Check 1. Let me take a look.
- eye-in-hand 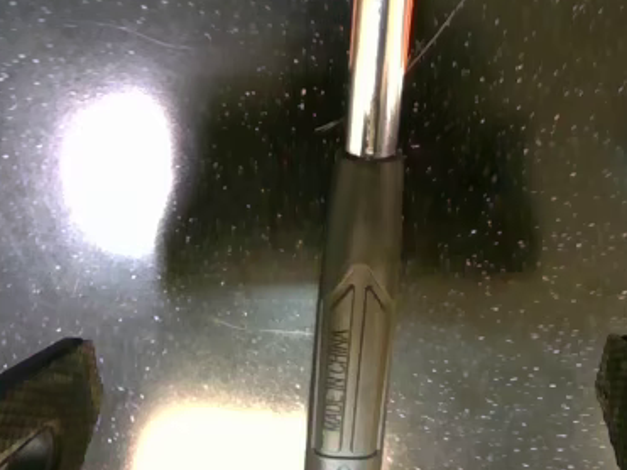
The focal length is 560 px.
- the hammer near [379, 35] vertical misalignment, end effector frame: Up 4.9 cm.
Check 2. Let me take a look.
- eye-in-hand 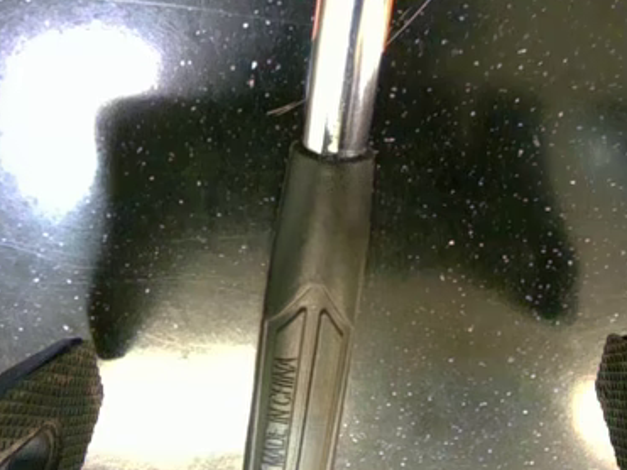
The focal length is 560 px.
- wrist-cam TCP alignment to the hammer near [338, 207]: Left 0.2 cm, up 3.1 cm.
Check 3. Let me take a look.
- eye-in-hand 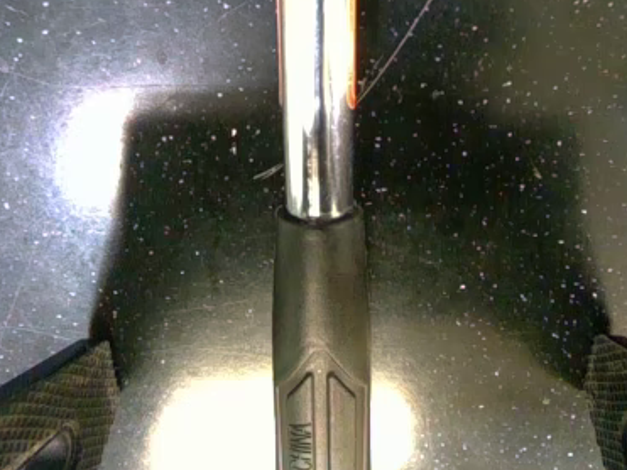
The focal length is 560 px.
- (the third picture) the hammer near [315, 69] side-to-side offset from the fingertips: Left 0.5 cm.
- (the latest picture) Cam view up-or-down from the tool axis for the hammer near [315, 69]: Up.
